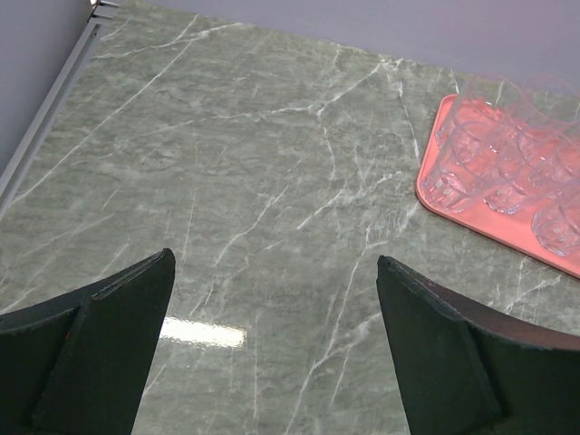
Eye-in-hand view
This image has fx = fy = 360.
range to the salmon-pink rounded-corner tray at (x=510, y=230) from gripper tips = 42.2 cm
